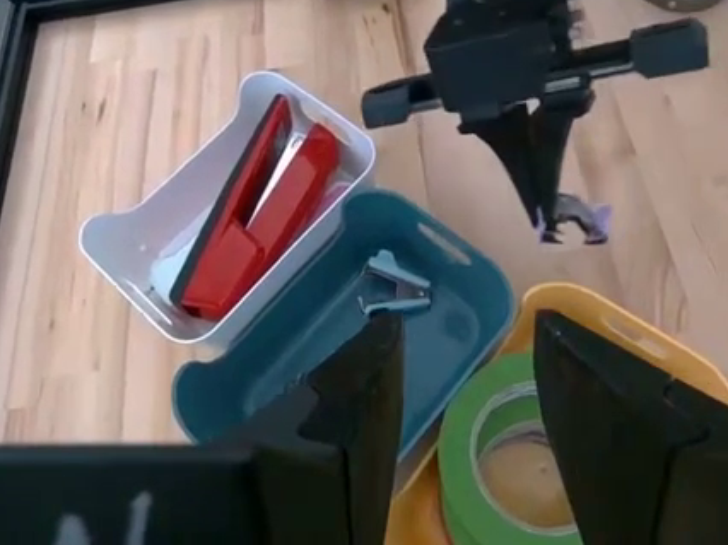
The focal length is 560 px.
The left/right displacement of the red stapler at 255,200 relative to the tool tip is 13 centimeters left.
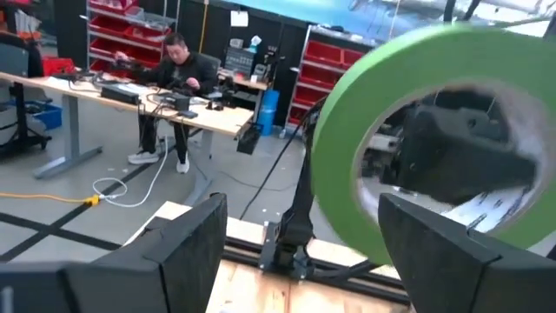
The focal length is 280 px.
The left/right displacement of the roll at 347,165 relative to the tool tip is 2 centimeters right.
